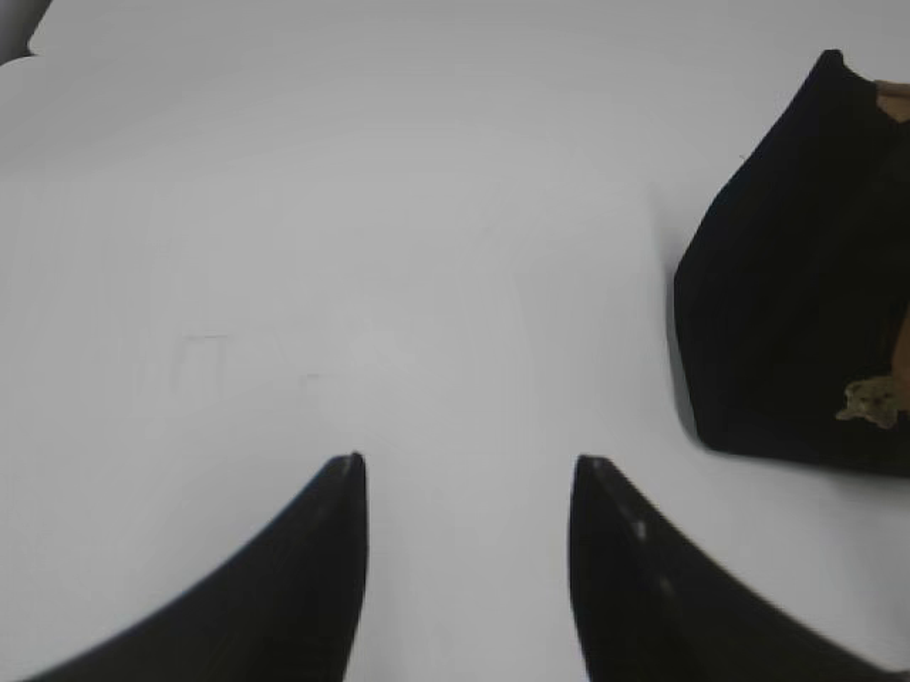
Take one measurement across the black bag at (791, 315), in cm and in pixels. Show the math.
Real size ≈ 20.0 cm
Edges: (791, 103), (791, 459)
Size in the image = 459 - 103 = 356 px
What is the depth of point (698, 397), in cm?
42.8
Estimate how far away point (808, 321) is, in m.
0.351
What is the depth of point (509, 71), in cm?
71.2
